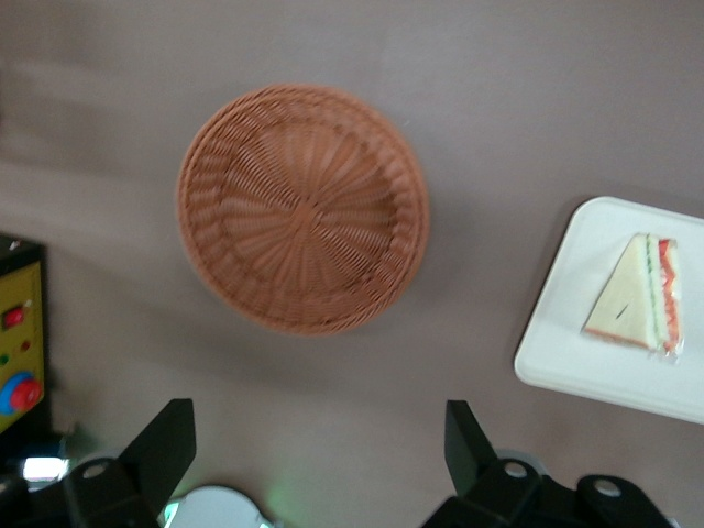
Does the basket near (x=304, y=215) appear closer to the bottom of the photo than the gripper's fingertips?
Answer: no
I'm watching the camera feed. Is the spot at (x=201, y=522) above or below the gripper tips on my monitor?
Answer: below
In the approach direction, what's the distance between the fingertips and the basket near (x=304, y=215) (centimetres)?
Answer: 39.0 cm
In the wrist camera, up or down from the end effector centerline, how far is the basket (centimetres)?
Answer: 5.8 cm up
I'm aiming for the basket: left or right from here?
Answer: left
